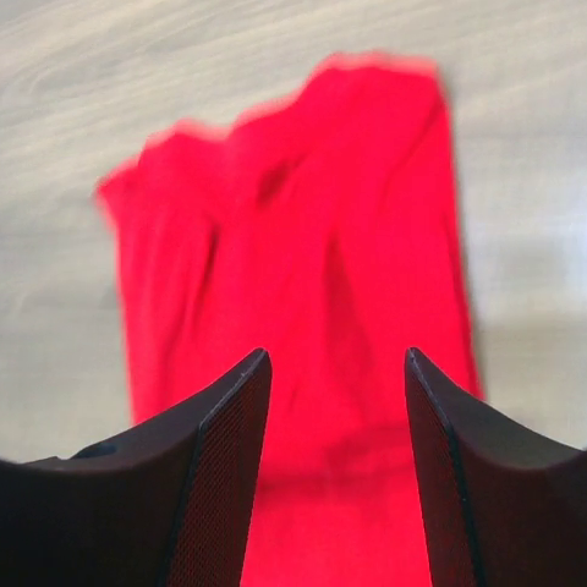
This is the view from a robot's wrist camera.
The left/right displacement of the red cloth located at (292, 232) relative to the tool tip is 1.2 inches left.
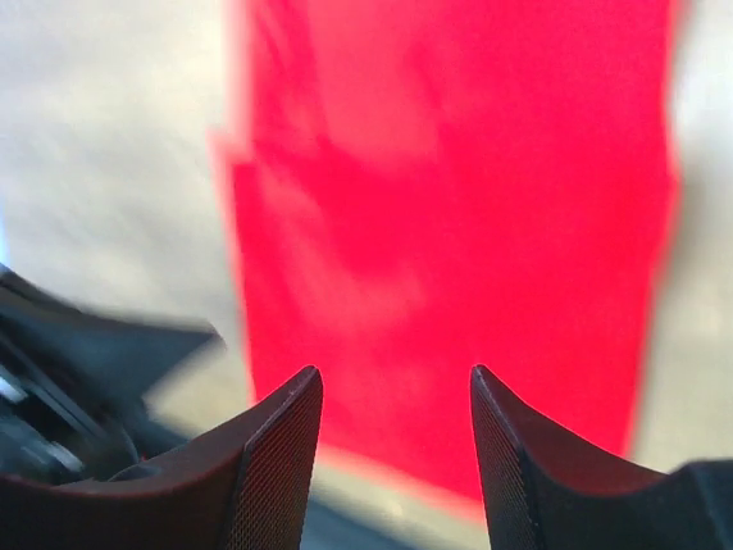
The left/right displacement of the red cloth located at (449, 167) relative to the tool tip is 1.0 inches right.
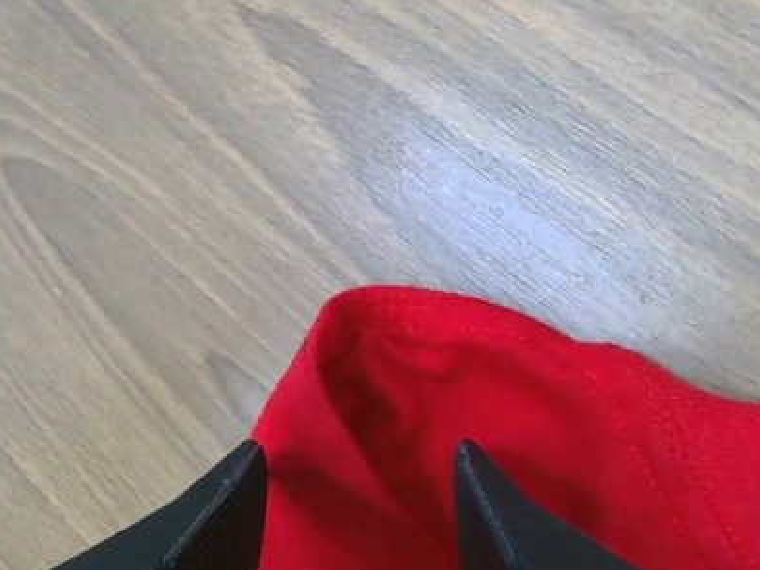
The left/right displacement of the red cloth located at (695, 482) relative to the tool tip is 2.5 inches right.
